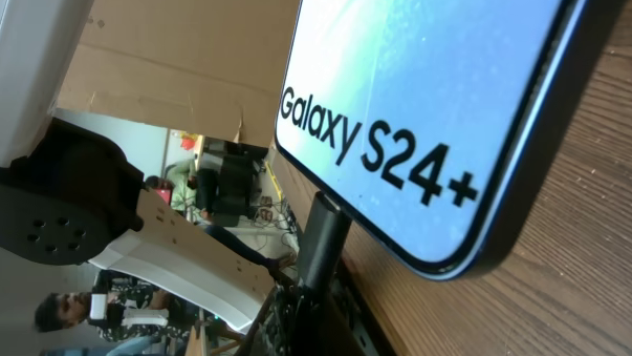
Who's farther from the camera here, the connector seen at (325, 234) or the phone seen at (450, 85)? Answer: the connector
Where along the depth axis is the point at (258, 105), counting from the camera? Give it in mm. Answer: 858 mm
Which has more distance from the camera: the point at (312, 89) or the point at (225, 209)? Answer: the point at (225, 209)
distance camera the point at (244, 170)
Give it in mm. Answer: 3002 mm
Depth to the point at (563, 352), please. Give it in mm. Answer: 252 mm
I want to know how far the point at (116, 133) is from the camera. Give it in mm. Answer: 2700 mm
distance camera the point at (182, 134)
Give it in mm. Answer: 2902 mm
